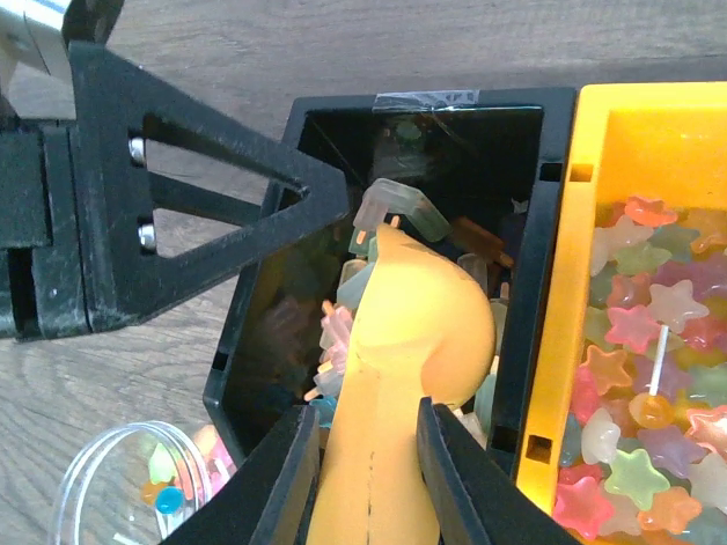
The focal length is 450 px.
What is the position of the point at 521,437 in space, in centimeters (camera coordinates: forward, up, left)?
(14.0, -5.1, -4.9)

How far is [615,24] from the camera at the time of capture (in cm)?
24.5

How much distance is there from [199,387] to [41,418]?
0.469 ft

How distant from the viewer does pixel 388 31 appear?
11.95 inches

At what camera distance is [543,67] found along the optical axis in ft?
0.831

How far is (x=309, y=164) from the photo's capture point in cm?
14.1

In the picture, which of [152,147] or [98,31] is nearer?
[98,31]

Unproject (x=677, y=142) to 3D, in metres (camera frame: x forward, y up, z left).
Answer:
(0.167, 0.048, -0.117)

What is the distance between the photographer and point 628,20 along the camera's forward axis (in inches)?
9.56

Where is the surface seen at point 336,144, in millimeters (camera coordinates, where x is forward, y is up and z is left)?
(218, 62, 13)

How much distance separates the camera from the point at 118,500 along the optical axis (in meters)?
0.276

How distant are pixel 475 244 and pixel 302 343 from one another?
99 millimetres

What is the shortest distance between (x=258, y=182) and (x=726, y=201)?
0.256m

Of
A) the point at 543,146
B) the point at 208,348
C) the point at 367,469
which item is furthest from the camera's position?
the point at 208,348

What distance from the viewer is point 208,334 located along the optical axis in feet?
0.939

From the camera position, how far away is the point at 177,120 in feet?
0.382

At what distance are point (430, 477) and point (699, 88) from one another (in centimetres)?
15.8

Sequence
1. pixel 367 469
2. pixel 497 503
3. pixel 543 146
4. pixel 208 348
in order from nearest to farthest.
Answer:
pixel 497 503 < pixel 367 469 < pixel 543 146 < pixel 208 348

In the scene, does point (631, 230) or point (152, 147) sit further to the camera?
point (152, 147)

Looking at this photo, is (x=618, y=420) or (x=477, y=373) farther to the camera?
(x=618, y=420)

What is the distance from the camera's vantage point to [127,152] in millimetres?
106

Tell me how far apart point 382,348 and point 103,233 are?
7.3 centimetres

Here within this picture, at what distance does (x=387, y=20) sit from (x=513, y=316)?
246mm
